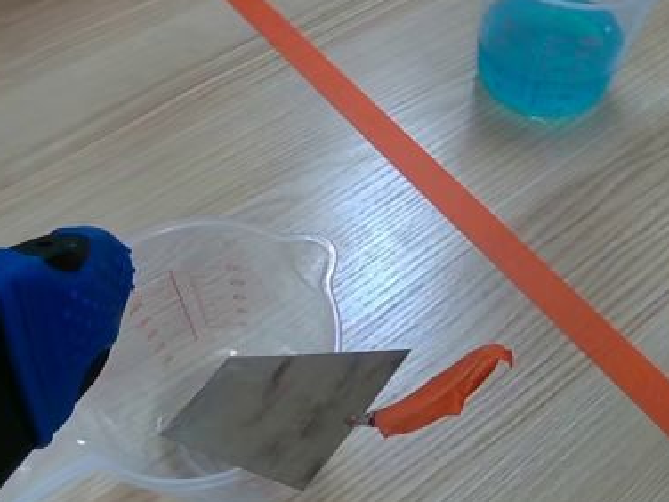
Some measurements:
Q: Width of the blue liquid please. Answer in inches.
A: 2.8
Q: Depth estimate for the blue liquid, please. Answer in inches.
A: 13.7
